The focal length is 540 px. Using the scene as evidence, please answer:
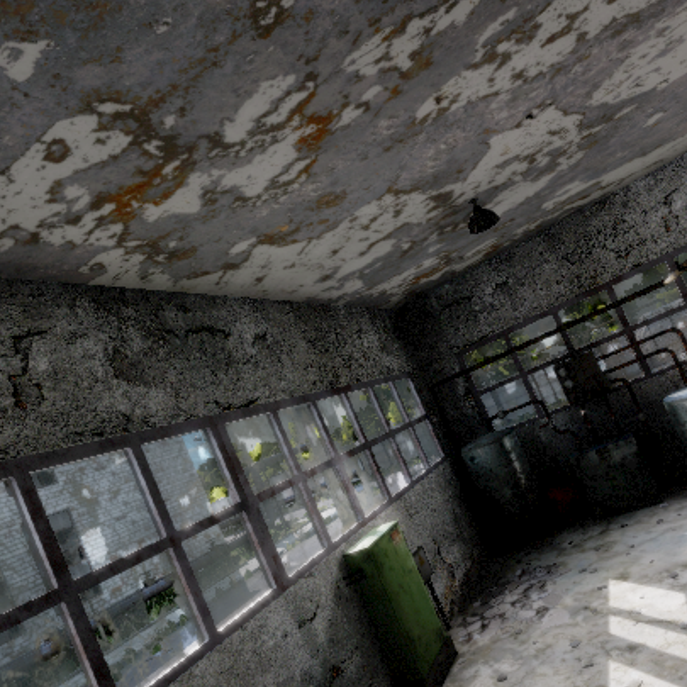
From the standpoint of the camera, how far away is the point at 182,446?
1525 inches

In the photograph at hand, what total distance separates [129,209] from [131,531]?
31.4m

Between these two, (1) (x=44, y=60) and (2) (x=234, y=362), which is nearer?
(1) (x=44, y=60)

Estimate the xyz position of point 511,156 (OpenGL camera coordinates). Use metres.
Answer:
(2.43, 2.62, -8.34)

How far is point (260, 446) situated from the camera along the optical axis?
202 feet

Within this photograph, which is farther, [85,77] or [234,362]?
[234,362]

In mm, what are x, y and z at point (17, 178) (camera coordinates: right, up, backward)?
(-2486, 1217, -4341)

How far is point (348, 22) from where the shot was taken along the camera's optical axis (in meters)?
4.39

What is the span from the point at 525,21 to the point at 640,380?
33.1 feet

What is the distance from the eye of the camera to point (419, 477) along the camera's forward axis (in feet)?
39.1

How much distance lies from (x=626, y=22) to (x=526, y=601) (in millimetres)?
8697

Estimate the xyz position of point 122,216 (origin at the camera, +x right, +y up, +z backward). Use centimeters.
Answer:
(-212, 118, -542)

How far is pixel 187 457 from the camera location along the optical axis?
38.7 m

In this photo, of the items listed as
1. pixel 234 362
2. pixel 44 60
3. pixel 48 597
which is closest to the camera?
pixel 44 60

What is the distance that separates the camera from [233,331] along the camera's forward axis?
329 inches

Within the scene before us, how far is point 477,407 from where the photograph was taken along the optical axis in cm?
1457

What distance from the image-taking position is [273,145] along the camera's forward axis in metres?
5.42

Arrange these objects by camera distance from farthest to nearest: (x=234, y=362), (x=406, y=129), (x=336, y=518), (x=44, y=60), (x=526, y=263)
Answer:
1. (x=336, y=518)
2. (x=526, y=263)
3. (x=234, y=362)
4. (x=406, y=129)
5. (x=44, y=60)

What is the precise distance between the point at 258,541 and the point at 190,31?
17.7ft

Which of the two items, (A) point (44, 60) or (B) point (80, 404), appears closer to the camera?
(A) point (44, 60)

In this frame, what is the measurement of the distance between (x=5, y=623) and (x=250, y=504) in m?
3.27

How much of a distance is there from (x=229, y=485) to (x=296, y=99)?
4487 mm

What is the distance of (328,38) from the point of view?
4.44 m
